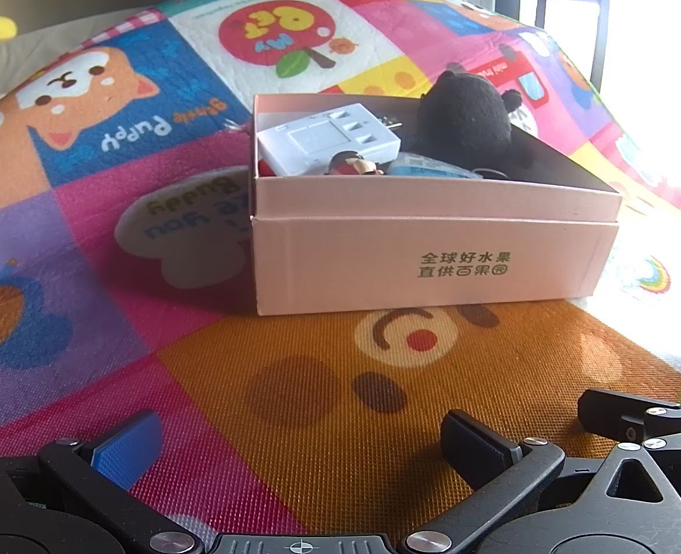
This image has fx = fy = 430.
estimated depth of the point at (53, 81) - 0.329 m
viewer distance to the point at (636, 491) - 0.070 m
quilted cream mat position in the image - not in this picture
